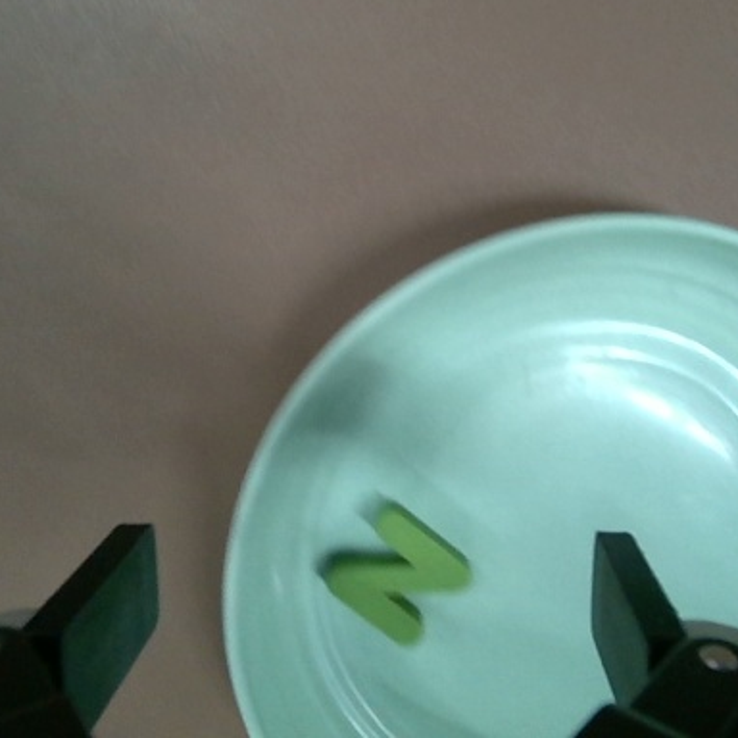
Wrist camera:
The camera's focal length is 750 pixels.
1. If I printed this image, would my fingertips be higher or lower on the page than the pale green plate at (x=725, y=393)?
lower
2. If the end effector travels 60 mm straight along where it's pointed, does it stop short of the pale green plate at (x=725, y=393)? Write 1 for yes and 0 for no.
0
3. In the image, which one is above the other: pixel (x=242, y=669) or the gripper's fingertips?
the gripper's fingertips
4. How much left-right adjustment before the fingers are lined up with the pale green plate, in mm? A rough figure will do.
right: 95 mm
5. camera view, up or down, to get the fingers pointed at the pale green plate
up
